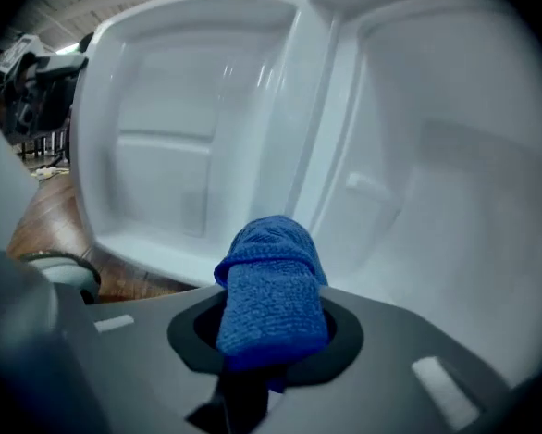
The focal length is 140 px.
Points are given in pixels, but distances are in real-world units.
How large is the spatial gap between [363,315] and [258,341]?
0.167ft

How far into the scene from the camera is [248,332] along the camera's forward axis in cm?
5.1

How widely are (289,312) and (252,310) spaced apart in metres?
0.017

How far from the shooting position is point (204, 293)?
0.074 m

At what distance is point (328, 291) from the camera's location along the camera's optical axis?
7.7 centimetres

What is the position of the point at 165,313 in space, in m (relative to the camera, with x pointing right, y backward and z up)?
(-0.050, -0.050, -0.047)

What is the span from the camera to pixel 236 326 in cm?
5.4

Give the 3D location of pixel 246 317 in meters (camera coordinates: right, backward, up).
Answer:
(-0.011, -0.056, -0.046)

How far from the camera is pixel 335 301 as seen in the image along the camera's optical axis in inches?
2.67

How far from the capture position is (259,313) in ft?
0.184

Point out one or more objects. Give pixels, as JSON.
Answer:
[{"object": "cloth", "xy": [272, 285]}, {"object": "white inner walls", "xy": [437, 210]}]

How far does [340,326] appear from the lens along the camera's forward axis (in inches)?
2.09

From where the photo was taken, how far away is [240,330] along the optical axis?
2.05 inches
